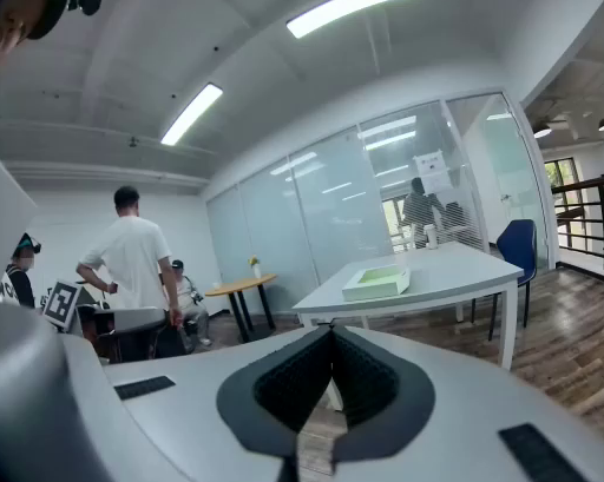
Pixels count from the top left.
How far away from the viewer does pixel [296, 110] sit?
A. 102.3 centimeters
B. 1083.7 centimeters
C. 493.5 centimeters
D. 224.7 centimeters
D
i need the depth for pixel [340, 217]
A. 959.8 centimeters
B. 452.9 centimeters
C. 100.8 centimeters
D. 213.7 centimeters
D
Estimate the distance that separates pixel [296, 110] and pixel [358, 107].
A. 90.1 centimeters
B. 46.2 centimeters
A
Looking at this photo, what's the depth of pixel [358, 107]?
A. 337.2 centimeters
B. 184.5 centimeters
B
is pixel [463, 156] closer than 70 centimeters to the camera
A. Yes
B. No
B
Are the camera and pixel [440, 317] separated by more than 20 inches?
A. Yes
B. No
A
